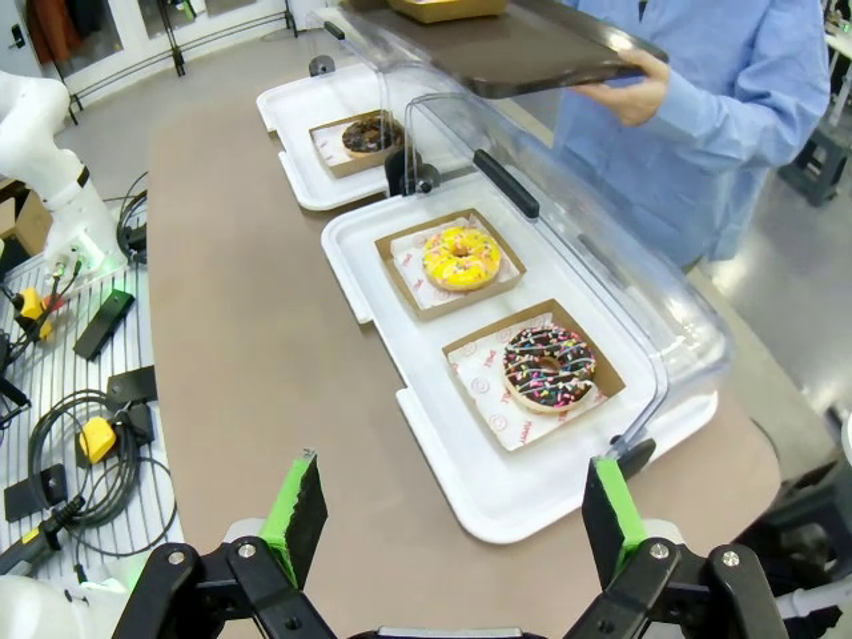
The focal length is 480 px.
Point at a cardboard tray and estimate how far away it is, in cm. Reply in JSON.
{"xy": [360, 163], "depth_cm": 69.3}
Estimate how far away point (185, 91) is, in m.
2.74
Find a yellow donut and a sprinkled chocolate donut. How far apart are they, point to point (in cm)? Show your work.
Yellow donut: at (459, 256), depth ~ 56.4 cm
Sprinkled chocolate donut: at (549, 362), depth ~ 46.0 cm
Offset in the image plane ~ 14.4 cm
Depth offset = 56.4 - 46.0 = 10.4 cm
Straight-line distance = sqrt(offset in the image plane**2 + depth offset**2) = sqrt(14.4**2 + 10.4**2) = 17.8 cm
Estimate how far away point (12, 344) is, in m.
0.70
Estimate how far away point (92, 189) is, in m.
0.78
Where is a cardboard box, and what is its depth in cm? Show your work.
Location: (493, 289)
Opposite edges: (395, 282), (505, 242)
Size in the image = sqrt((505 - 395)**2 + (282 - 242)**2) = 117 px
True size ~ 14.3 cm
Depth = focal length * true size / size in the image = 480 * 14.3 / 117 = 58.7 cm
